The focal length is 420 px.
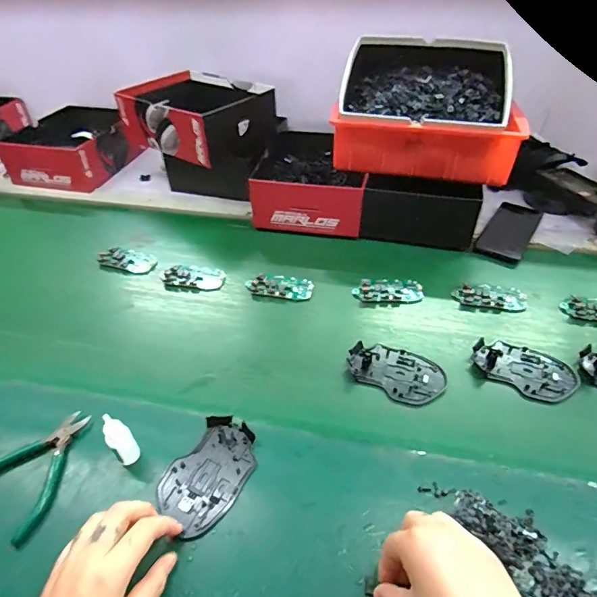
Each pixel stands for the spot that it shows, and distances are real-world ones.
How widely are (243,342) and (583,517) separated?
40.3 cm

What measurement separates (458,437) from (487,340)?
15.7cm

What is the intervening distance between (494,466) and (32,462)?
46.8 centimetres

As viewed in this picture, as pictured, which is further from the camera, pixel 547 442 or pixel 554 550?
pixel 547 442

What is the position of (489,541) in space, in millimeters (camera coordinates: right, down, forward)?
(167, 213, 372)

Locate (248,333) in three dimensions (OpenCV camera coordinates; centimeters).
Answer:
(-6.8, 4.8, 57.4)

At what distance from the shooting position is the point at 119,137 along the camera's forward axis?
959 mm

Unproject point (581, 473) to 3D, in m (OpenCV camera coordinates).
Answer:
(0.285, 0.176, 0.426)

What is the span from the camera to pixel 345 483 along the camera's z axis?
420 millimetres

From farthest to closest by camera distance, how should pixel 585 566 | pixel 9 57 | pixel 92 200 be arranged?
1. pixel 9 57
2. pixel 92 200
3. pixel 585 566

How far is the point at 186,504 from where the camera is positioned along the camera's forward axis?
1.324ft

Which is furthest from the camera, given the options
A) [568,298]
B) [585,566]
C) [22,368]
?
[568,298]

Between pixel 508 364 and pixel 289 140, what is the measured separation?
1.907ft

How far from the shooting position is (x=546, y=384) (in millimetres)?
500

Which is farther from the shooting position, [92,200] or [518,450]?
[92,200]

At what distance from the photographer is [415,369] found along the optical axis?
0.522 m

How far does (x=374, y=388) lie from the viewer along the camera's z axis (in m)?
0.504

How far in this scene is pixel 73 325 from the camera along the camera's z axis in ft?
1.899

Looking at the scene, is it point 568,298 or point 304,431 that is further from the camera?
point 568,298

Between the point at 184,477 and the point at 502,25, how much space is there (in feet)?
3.327

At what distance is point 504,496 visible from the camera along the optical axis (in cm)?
40.3

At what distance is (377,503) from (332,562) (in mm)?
68

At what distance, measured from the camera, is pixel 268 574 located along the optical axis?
361 mm
